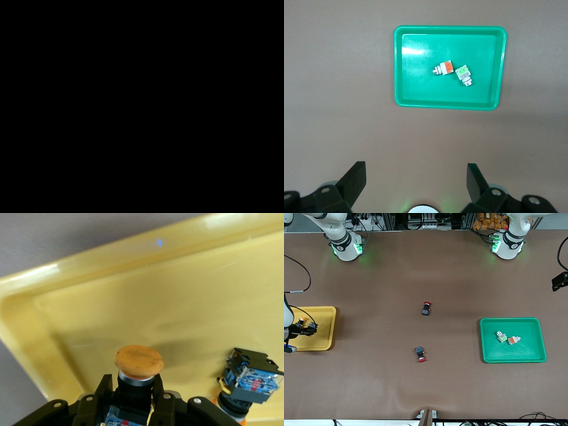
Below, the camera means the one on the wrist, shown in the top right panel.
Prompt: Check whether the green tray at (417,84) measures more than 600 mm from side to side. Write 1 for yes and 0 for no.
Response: 0

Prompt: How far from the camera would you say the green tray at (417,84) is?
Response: 579 mm

